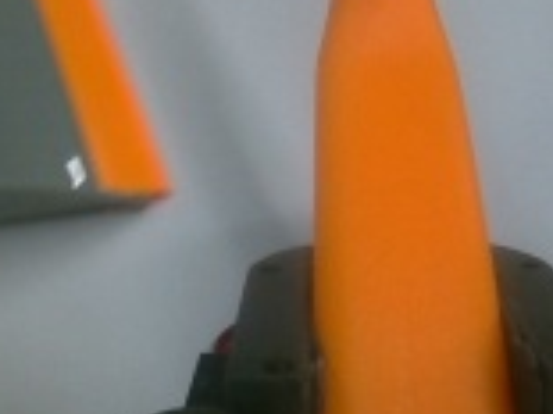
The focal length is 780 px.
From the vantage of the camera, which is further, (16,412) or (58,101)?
(58,101)

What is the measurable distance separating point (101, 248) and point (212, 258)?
24mm

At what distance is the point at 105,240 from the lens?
17.5cm

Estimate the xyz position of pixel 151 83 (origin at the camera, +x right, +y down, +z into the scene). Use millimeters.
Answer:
(-32, -31, 204)

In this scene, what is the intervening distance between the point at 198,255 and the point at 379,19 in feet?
0.303

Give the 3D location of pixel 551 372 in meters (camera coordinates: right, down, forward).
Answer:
(0.026, 0.016, 0.071)

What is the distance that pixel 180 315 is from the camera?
0.541ft

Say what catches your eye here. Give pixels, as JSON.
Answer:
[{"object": "brush", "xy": [408, 198]}]

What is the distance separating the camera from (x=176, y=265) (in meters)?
0.172

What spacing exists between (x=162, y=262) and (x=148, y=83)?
2.14 inches

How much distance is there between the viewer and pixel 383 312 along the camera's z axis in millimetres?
78

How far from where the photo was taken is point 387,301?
78 mm

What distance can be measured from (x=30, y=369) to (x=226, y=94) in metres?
0.087

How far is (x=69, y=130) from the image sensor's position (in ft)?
0.598

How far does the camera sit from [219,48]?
216 millimetres

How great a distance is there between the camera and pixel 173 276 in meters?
0.171

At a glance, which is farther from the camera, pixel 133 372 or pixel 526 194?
pixel 526 194

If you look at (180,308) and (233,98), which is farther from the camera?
(233,98)
